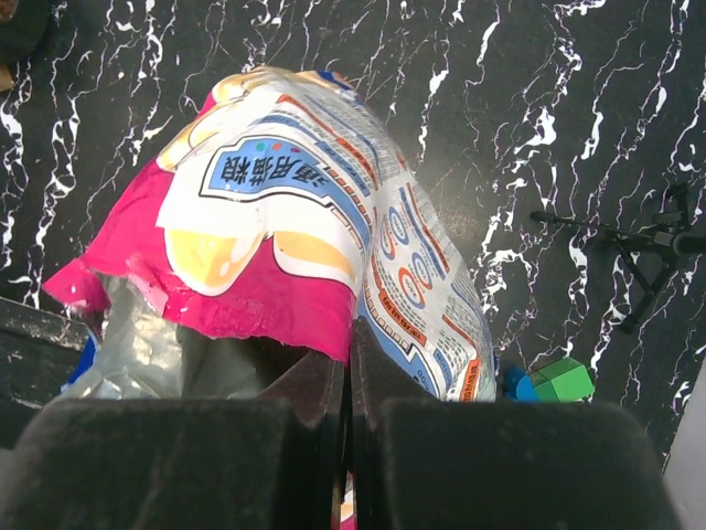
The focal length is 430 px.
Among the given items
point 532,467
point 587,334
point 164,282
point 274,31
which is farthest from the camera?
point 587,334

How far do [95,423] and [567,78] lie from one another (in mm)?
531

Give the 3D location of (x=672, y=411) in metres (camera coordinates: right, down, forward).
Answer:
(0.359, 0.160, 0.482)

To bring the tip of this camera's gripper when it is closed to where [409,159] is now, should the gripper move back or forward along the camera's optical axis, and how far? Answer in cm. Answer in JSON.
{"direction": "forward", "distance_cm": 30.3}

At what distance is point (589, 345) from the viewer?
472mm

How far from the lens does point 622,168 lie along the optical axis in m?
0.461

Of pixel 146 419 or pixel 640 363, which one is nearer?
pixel 146 419

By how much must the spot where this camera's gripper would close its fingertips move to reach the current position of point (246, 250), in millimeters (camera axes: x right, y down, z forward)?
(-36, -27, 4)

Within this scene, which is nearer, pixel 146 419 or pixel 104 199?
pixel 146 419

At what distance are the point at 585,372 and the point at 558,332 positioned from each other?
49 mm

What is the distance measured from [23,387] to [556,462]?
22.49 inches

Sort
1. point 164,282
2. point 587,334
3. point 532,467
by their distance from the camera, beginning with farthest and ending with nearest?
1. point 587,334
2. point 164,282
3. point 532,467

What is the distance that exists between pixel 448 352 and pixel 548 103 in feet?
1.194

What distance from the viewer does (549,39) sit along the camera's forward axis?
1.473 feet

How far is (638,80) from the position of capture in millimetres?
455

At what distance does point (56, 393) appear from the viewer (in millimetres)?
457

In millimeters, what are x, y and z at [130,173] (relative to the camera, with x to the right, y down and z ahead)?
(-229, -98, 442)

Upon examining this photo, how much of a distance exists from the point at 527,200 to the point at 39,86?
51.7 cm

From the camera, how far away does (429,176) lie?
45.4 centimetres

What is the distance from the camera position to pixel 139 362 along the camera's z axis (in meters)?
0.150

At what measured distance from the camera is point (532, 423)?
0.108ft

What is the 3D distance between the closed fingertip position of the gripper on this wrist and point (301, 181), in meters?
0.059

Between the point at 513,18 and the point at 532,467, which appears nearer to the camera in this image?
the point at 532,467

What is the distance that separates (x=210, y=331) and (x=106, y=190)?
38.0 centimetres

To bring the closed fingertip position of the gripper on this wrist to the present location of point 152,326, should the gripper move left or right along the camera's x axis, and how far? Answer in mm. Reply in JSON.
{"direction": "left", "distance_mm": 70}

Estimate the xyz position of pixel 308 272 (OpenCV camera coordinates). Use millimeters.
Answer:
(-15, 1, 141)

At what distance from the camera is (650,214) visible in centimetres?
46.5
